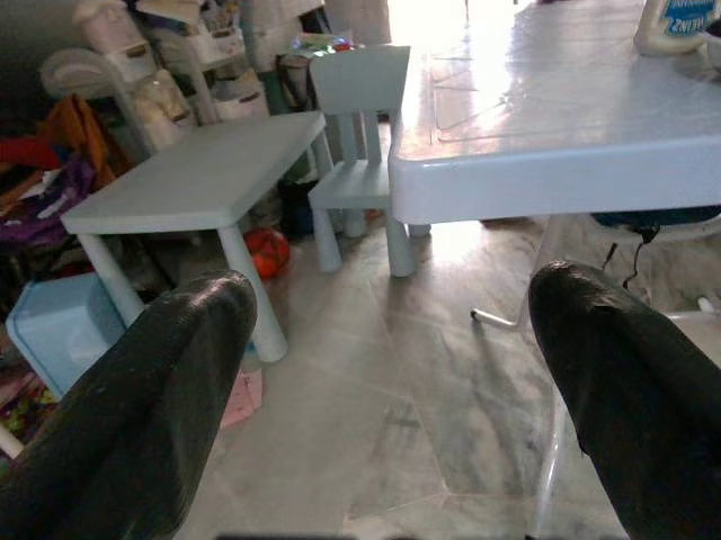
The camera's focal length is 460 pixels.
Distance from camera: which is greater, the little chair located at 357,123 or pixel 238,263? the little chair located at 357,123
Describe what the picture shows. Between two dark gripper fingers, a small pale table and matching chair stand near a larger white table, with an orange ball on the floor and piles of household items on the left.
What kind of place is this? It is a cluttered indoor room with a shiny, pale stone-like floor.
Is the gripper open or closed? It is open.
